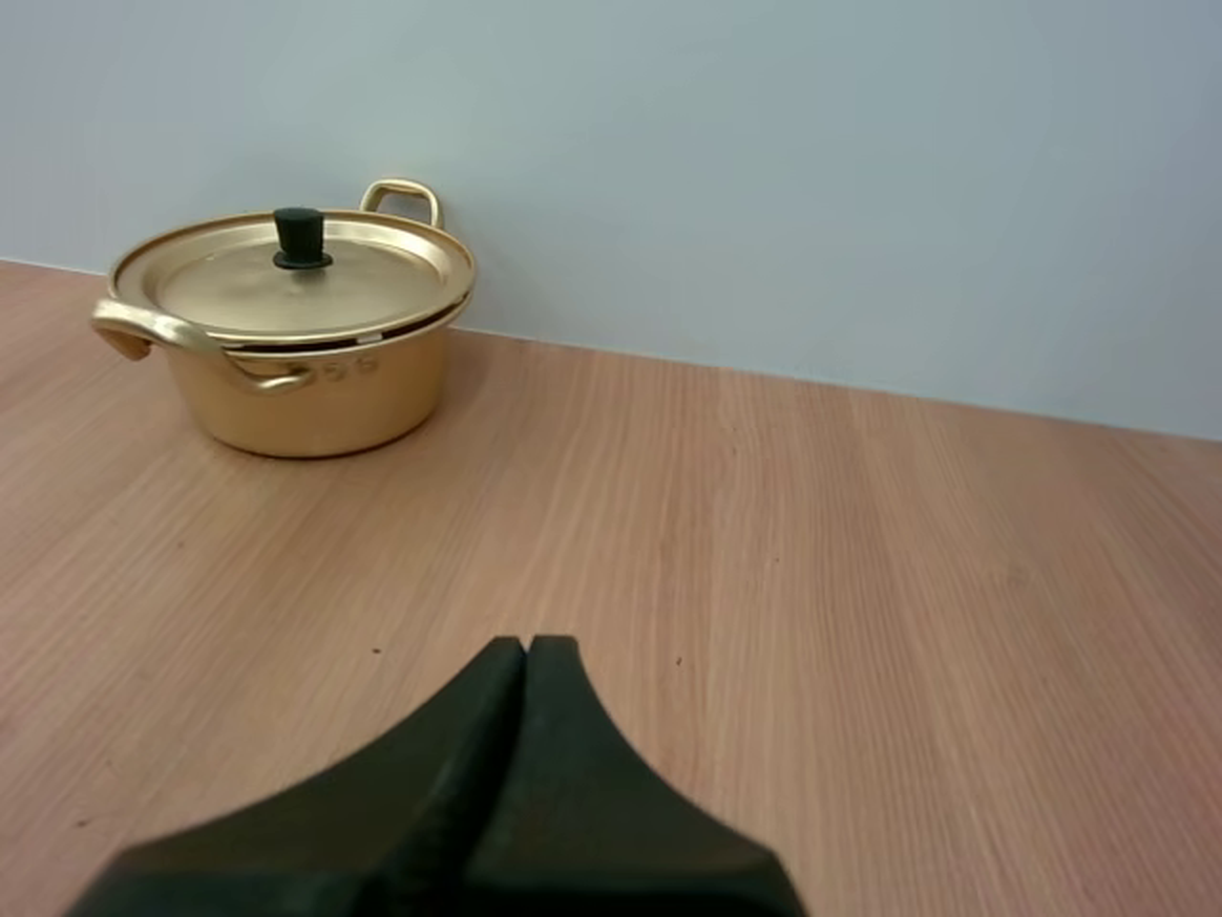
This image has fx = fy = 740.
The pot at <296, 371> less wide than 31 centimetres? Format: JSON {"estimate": true}
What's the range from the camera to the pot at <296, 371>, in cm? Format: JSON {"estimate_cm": 31.9}
